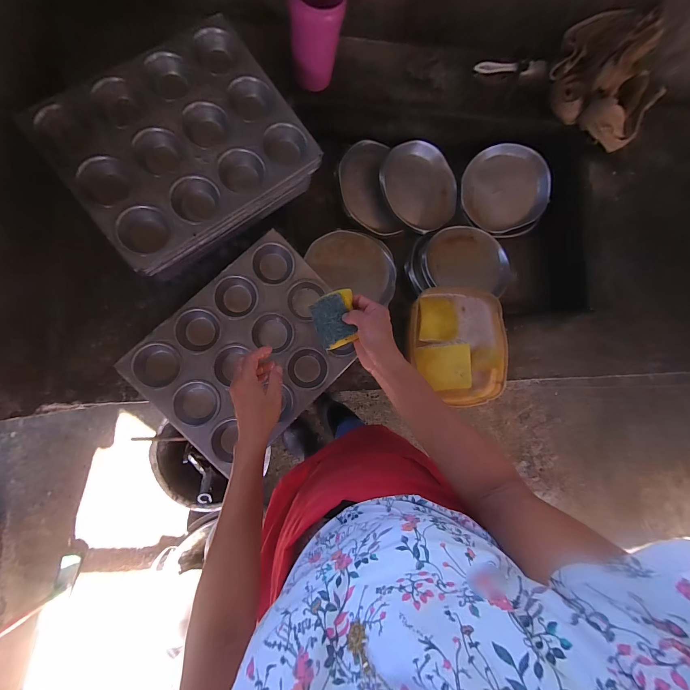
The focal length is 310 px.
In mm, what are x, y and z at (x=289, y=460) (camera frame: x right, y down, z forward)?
(-227, 469, 1246)

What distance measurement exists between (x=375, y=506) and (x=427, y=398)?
0.453 ft

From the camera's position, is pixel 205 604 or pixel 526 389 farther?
pixel 526 389

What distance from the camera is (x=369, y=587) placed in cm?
20.8

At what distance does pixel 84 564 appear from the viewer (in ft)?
3.838

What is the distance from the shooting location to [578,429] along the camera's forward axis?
1.491 m

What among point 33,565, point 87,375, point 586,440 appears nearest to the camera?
point 87,375

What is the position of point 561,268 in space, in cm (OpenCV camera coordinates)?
(50.3, -17.6, 71.1)

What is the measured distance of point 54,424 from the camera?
119.5cm

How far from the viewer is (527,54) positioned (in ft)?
2.153

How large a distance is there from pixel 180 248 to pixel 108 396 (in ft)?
0.883

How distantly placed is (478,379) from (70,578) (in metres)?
1.546

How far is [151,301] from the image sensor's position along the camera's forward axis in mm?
516

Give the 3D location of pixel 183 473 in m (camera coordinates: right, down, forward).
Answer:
(-0.514, 0.410, 0.975)

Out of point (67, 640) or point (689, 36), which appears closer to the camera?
point (689, 36)

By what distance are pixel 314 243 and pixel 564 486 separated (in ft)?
5.277

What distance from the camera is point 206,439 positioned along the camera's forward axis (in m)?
0.485

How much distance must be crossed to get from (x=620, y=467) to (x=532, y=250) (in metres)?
1.469

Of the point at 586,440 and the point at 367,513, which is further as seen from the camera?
the point at 586,440

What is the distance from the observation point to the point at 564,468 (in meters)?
1.458

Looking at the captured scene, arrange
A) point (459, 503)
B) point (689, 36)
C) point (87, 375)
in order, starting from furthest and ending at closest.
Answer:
point (689, 36)
point (87, 375)
point (459, 503)

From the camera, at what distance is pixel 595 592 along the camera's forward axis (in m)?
0.178

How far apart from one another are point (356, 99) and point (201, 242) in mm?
459
